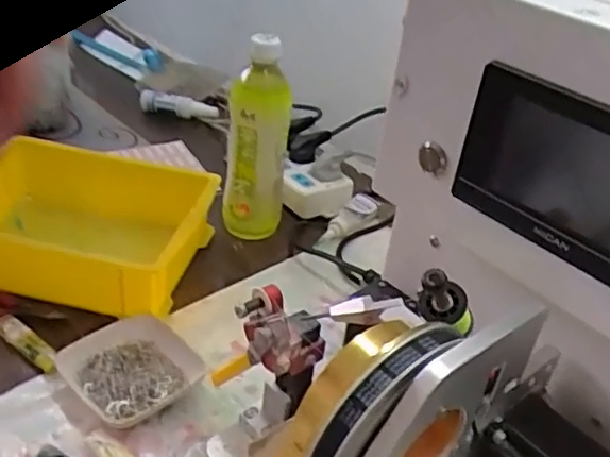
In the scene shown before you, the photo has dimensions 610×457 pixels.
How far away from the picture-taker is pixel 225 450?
0.482 metres

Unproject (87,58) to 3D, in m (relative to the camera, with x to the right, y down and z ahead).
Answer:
(-0.371, -0.290, 1.115)

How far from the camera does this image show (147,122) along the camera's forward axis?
3.192 feet

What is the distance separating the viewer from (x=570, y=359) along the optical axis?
418 millimetres

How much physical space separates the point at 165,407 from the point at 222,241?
0.238m

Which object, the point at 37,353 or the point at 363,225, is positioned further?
the point at 363,225

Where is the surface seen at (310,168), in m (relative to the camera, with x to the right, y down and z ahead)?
(0.007, -0.073, 0.798)

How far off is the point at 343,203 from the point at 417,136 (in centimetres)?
35.9

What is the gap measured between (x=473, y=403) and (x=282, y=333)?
12.5 centimetres

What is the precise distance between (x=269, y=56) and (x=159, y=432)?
366mm

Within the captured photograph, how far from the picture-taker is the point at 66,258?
563 millimetres

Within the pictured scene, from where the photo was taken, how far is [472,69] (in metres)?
0.371

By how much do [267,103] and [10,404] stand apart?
35.1 centimetres

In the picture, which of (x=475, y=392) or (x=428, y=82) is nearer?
(x=475, y=392)

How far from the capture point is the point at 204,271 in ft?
2.228

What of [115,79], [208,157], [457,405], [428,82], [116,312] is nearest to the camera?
[457,405]

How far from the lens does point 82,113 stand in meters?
0.923

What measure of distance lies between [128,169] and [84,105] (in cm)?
30.8

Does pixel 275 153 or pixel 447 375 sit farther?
pixel 275 153

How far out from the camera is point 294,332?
1.390 ft

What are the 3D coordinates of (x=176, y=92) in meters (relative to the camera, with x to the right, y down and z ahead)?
(-0.189, -0.200, 0.962)

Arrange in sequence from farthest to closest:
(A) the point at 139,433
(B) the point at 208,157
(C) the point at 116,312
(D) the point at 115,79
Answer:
(D) the point at 115,79 → (B) the point at 208,157 → (C) the point at 116,312 → (A) the point at 139,433

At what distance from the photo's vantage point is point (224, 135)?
899 millimetres
